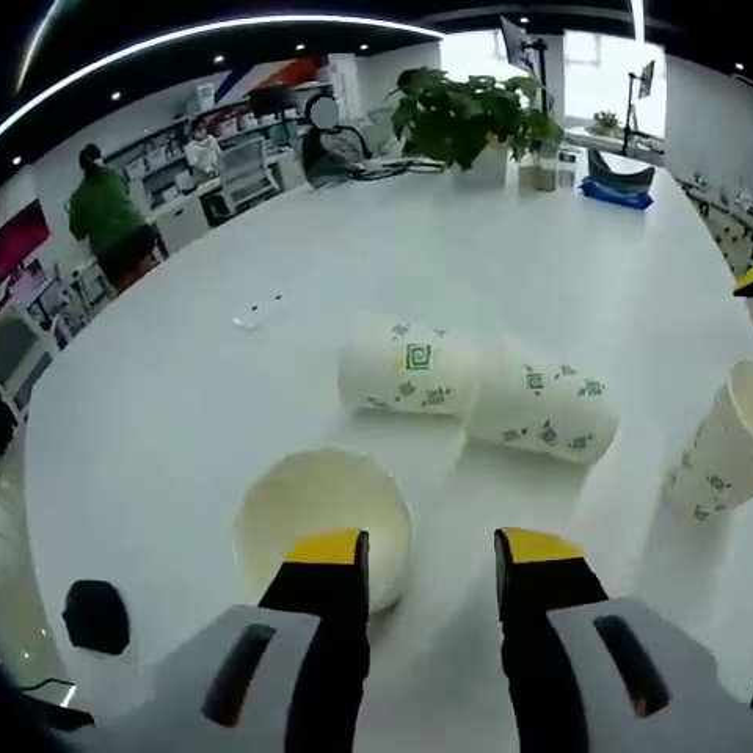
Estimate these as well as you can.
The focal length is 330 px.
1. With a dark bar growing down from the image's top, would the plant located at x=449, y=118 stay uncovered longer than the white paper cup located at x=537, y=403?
no
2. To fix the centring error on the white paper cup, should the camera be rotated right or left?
right
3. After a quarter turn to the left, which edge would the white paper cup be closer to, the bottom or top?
top
